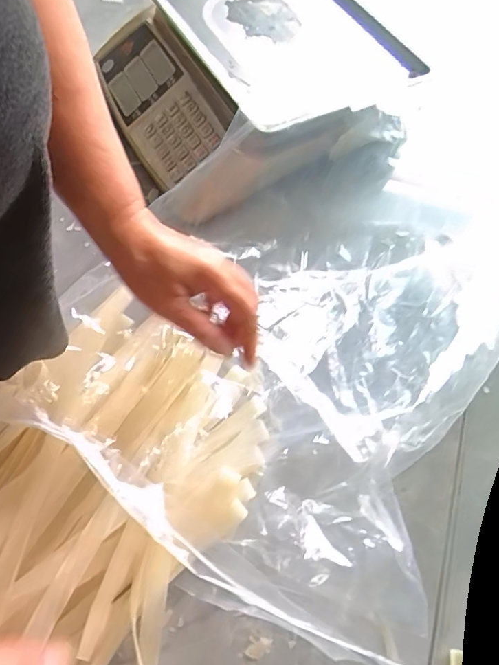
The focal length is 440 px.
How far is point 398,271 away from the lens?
49.4cm

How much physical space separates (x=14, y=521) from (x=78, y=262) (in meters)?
0.302

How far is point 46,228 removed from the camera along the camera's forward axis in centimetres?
21.6

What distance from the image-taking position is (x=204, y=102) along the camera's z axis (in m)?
0.521

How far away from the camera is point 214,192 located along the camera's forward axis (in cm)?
48.8

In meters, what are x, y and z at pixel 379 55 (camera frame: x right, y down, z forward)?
(0.156, -0.338, 0.543)

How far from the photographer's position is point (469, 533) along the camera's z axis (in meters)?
0.424

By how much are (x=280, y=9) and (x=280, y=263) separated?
355 mm

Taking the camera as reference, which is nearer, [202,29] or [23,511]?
[23,511]

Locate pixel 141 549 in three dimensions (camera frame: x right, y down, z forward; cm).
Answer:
(-8.8, 17.6, 35.2)

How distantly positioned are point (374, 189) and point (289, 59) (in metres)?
0.214

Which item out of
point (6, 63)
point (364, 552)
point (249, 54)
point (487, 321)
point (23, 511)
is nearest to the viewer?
point (6, 63)

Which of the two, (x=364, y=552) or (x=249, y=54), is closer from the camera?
(x=364, y=552)

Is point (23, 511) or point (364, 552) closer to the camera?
point (364, 552)

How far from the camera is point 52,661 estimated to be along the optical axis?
0.253m

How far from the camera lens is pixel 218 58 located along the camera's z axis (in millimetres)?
526

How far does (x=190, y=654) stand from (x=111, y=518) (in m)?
0.128

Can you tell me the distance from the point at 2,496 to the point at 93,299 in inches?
7.50

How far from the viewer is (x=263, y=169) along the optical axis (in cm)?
50.8

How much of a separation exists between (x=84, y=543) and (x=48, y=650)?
8.2 centimetres

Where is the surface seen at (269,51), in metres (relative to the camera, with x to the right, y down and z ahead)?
(0.024, -0.363, 0.566)

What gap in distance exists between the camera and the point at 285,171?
51.6cm

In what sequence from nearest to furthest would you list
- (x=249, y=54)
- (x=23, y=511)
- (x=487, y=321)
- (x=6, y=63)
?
(x=6, y=63) → (x=23, y=511) → (x=487, y=321) → (x=249, y=54)
